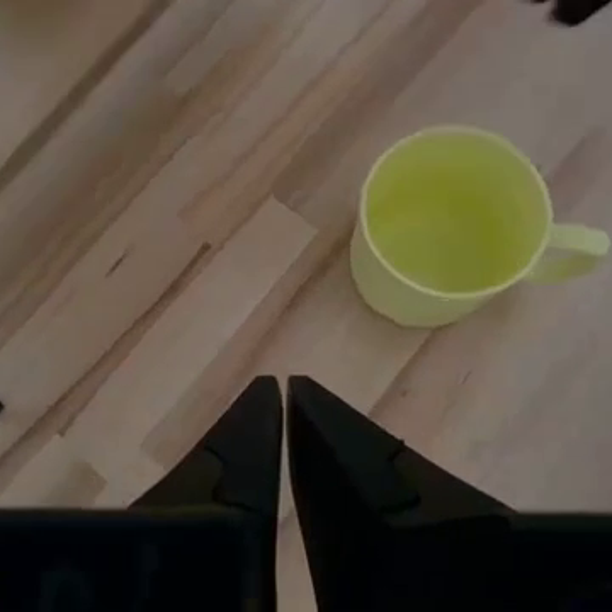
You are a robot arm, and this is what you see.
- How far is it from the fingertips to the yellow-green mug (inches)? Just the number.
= 10
